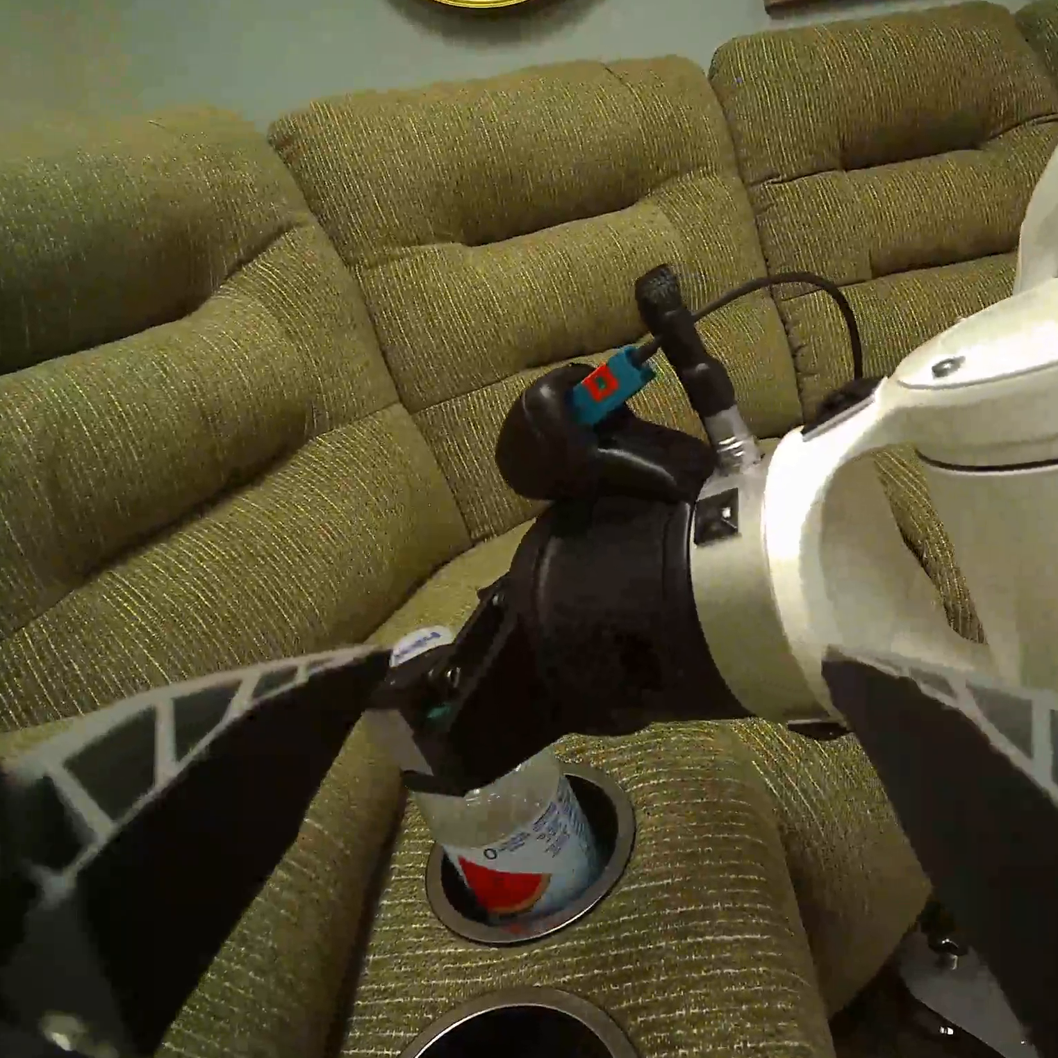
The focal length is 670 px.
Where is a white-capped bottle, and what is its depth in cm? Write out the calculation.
Position in the image: (520, 842)
Edge pixels: (454, 865), (579, 806)
Apparent size = sqrt((579 - 454)^2 + (865 - 806)^2) = 138 px
True size ≈ 6.2 cm
Depth = focal length * true size / apparent size = 670 * 6.2 / 138 = 30.1 cm
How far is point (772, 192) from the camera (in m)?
1.095
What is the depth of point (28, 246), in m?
0.542
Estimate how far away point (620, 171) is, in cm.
103.5
